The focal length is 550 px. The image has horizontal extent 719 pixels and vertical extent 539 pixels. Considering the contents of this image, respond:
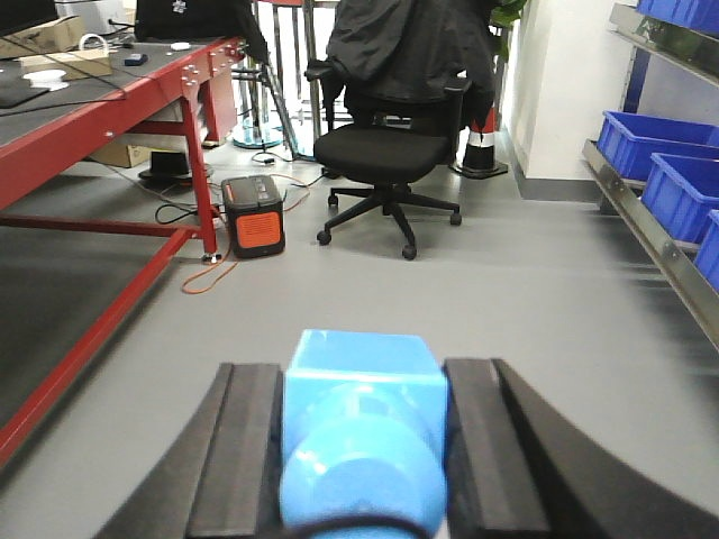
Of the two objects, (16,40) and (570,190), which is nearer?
(16,40)

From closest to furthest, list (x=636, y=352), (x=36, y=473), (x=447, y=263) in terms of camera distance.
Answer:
(x=36, y=473), (x=636, y=352), (x=447, y=263)

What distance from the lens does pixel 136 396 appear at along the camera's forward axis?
1.623 metres

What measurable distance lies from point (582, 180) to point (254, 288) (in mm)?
1599

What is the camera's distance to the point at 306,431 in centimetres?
9.2

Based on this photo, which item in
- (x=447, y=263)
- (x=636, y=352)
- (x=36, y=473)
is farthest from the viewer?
(x=447, y=263)

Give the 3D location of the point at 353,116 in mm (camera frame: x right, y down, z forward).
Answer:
(-32, -611, 2519)

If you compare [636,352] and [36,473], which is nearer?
[36,473]

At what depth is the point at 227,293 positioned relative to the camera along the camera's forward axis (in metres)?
2.067

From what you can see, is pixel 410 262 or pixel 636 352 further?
pixel 410 262

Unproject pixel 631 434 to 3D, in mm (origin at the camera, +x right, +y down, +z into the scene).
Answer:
(715, 483, 1485)

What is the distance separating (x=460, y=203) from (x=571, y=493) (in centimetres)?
268.5

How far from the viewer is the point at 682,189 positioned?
5.399 ft

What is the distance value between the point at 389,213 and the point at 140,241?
108.8 cm

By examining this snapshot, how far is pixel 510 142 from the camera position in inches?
122.91

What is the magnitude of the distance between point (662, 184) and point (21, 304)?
2219 millimetres

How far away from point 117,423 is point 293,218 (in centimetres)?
127.5

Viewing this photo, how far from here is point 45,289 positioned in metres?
2.105

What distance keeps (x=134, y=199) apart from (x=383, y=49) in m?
1.413

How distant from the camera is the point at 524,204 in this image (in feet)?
8.786

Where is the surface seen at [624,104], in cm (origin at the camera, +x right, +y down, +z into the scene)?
(110.0, -61.2, 235.1)

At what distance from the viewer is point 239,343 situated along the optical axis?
5.984 feet

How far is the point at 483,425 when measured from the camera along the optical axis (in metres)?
0.092
